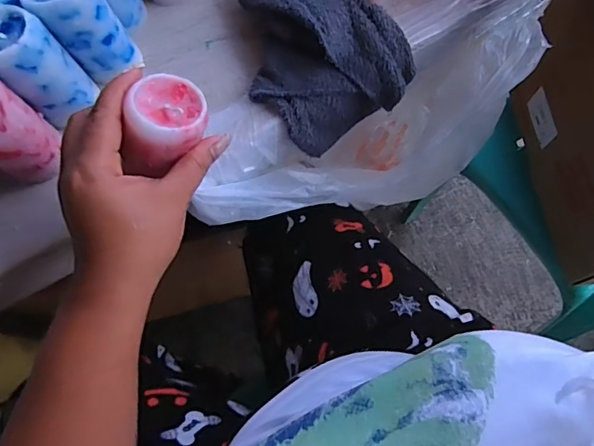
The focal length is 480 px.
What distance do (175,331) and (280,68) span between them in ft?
2.503

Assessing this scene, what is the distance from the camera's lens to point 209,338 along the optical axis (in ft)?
3.550

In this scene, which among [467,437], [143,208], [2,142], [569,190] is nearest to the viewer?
[467,437]

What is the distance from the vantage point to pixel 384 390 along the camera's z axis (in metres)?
0.257

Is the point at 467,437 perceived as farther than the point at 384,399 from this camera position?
No

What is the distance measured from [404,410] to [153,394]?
14.21 inches

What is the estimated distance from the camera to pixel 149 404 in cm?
52.6

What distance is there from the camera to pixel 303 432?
0.873 feet

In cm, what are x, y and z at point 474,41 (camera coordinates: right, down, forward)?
(17.9, -18.2, 44.6)

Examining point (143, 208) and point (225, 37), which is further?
point (225, 37)

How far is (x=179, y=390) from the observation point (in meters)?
0.549

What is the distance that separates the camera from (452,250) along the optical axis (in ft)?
3.613

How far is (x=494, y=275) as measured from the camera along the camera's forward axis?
3.507ft

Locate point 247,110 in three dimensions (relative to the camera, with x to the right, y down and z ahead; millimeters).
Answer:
(-40, -97, 410)

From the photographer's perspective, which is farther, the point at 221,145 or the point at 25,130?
the point at 25,130

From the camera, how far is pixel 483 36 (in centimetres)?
44.6

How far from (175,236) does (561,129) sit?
507 mm

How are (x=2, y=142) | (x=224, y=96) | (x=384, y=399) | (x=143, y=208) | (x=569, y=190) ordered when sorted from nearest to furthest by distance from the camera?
(x=384, y=399)
(x=143, y=208)
(x=2, y=142)
(x=224, y=96)
(x=569, y=190)

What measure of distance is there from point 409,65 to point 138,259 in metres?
0.276

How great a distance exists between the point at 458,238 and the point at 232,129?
2.725 feet

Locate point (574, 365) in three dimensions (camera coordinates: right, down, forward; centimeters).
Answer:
(13.3, 6.8, 22.3)

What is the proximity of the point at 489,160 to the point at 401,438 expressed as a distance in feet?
1.833

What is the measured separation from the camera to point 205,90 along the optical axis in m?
0.425
